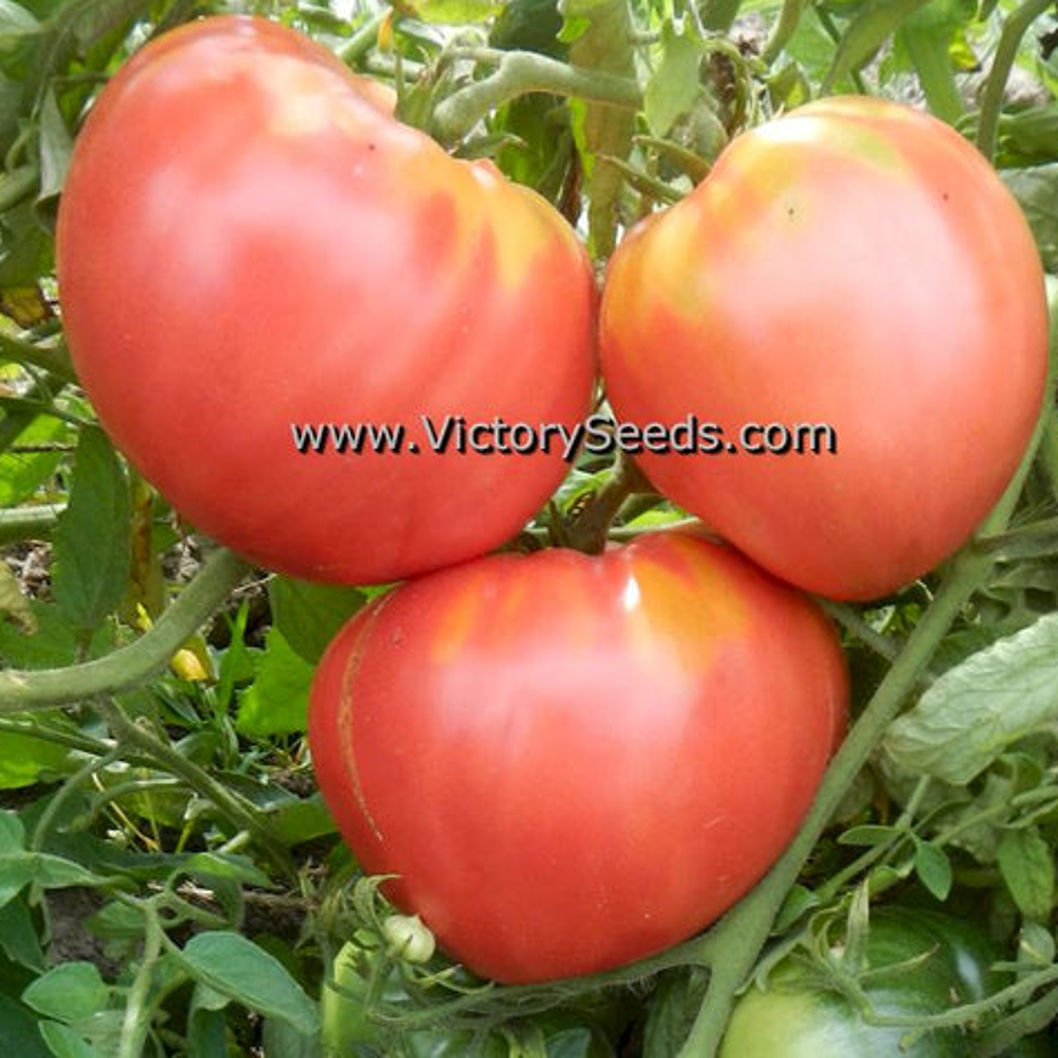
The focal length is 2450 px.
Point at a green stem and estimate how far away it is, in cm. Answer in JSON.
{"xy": [527, 81], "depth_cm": 44.2}
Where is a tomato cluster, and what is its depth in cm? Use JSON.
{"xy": [487, 313], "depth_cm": 41.0}
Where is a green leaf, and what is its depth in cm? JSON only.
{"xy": [1010, 693], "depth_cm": 39.5}
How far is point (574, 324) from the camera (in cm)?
42.6
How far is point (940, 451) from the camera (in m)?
0.408
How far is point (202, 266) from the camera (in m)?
0.395
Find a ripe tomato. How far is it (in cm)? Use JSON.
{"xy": [313, 309], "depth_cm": 39.6}
